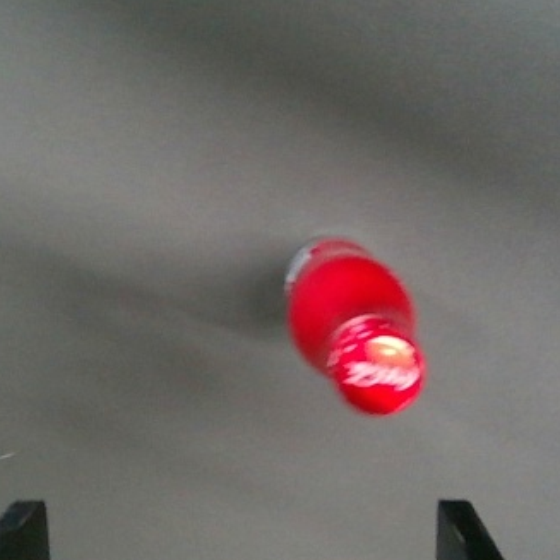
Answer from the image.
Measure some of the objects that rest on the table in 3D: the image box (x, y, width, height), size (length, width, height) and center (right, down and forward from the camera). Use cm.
- red bottle: [286, 238, 139, 176], [4.4, 3.8, 18.0], [2.4, 0.7, 28.3] cm

